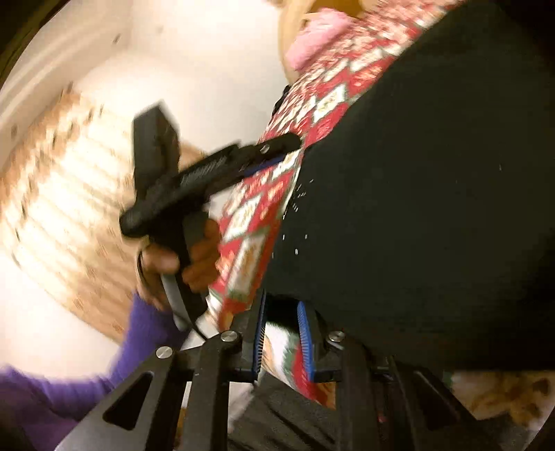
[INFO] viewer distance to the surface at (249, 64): 152.5 cm
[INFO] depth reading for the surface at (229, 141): 176.4 cm
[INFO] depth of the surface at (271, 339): 15.5 cm
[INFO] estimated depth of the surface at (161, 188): 14.1 cm
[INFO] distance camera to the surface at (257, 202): 37.5 cm
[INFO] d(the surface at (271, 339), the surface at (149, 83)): 241.0 cm
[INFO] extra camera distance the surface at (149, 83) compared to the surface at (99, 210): 32.7 cm
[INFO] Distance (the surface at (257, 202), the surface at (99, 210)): 138.0 cm
